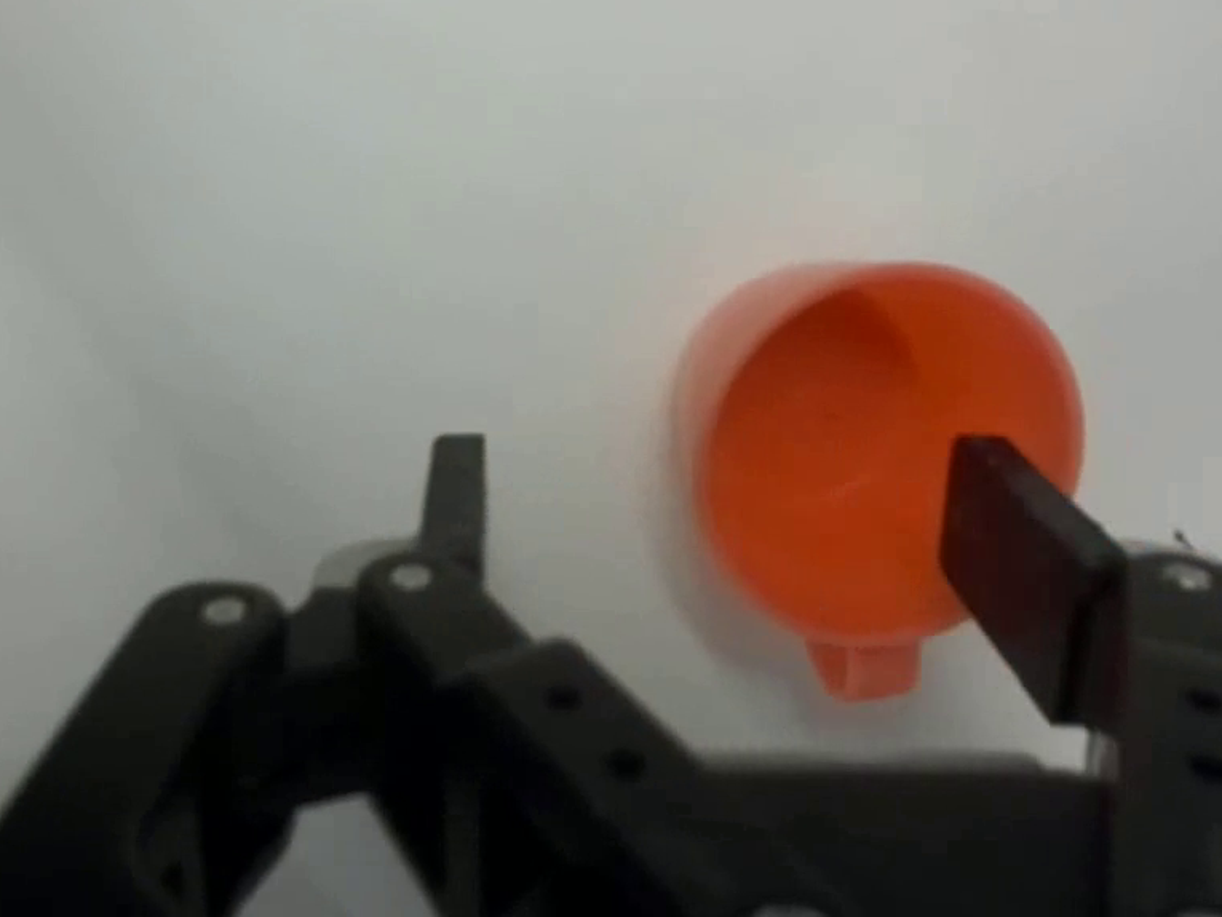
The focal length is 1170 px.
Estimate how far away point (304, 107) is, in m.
0.193
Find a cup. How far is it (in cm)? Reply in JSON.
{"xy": [847, 470], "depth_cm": 21.4}
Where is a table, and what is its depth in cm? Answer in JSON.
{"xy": [457, 24], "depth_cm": 19.2}
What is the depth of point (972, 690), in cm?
23.5
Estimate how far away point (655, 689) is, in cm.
22.8
